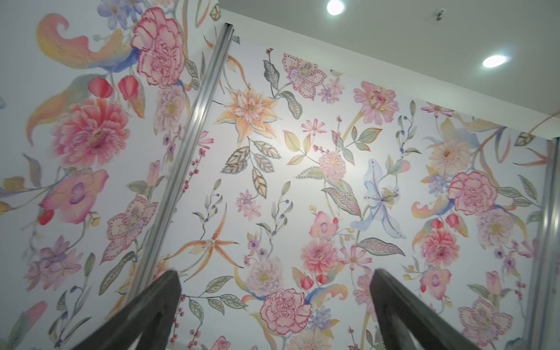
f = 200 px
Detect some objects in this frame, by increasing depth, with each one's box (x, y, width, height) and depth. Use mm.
1. floral panel: [0, 0, 223, 350], 330 mm
2. silver metal post: [127, 23, 107, 279], 581 mm
3. floral panel: [154, 41, 393, 309], 671 mm
4. round ceiling light: [482, 55, 26, 13], 1652 mm

